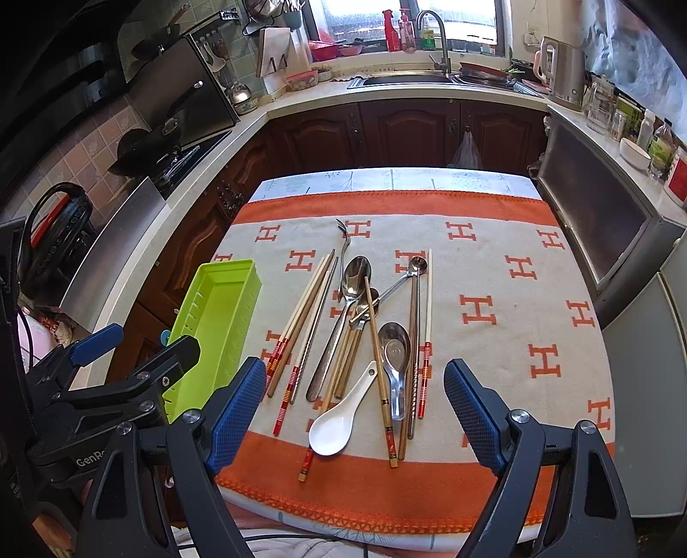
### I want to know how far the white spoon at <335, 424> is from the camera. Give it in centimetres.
26.1 cm

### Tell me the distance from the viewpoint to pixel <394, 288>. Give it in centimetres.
36.3 cm

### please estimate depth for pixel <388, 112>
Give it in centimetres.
78.4 cm

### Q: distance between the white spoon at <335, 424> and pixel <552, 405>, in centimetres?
26.1 cm

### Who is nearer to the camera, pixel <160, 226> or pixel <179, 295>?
Pixel <160, 226>

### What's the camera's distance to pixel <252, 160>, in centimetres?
78.4 cm

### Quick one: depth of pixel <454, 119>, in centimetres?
76.0 cm

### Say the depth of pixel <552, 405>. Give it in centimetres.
23.1 cm

